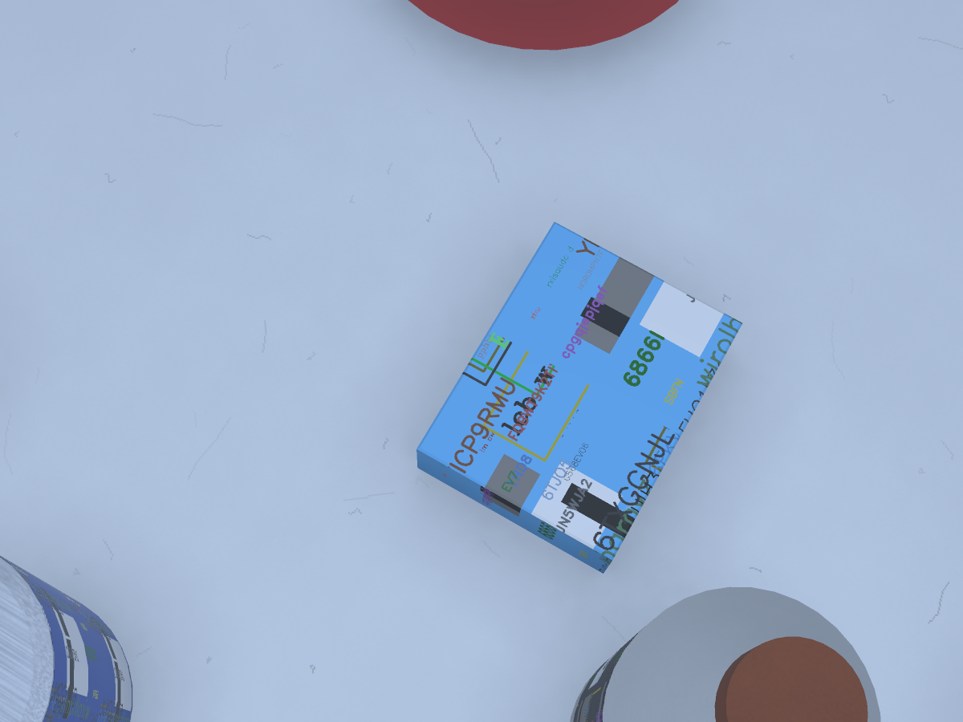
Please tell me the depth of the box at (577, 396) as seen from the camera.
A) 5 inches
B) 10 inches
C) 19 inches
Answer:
C)
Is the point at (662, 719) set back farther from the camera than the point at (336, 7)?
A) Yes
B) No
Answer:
B)
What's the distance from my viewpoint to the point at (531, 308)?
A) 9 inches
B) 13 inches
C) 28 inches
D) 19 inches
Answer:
D)
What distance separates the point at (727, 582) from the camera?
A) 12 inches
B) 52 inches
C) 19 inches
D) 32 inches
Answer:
C)
